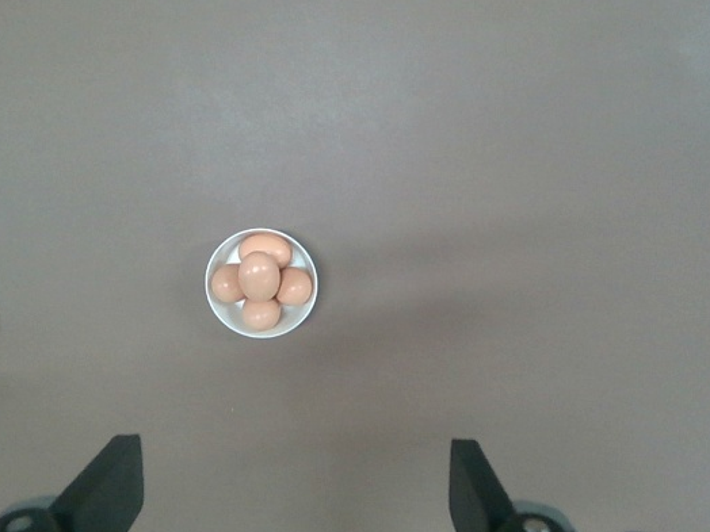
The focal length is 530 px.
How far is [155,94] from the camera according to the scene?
1.839 ft

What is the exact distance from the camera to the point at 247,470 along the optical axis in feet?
2.10

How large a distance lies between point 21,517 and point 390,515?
2.019 feet

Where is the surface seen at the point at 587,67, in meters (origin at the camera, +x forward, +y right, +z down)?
(0.576, 0.254, -0.218)

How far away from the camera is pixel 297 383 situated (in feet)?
2.04

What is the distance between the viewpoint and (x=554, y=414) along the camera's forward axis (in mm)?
640

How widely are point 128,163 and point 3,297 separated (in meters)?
0.22

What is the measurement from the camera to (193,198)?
1.909 feet

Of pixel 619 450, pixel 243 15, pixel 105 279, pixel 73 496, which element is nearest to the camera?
pixel 73 496

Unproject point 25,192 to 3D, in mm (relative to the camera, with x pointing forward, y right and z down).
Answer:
(572, -372, -82)

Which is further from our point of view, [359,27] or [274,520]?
[274,520]

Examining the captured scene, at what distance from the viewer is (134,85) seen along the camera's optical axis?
55.8 cm

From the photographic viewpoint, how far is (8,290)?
59.0cm

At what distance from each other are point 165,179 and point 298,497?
0.41 m

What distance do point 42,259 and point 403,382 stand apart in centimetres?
44.3

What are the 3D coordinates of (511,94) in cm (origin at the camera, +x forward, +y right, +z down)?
(57.8, 17.1, -18.9)

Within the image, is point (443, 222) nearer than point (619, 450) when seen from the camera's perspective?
Yes

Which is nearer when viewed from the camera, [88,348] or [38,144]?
[38,144]

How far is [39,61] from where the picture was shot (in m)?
0.55

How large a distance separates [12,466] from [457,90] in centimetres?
69.2

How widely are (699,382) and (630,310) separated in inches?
4.98

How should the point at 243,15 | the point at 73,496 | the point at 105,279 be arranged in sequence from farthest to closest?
1. the point at 105,279
2. the point at 243,15
3. the point at 73,496

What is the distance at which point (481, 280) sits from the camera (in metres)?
0.61
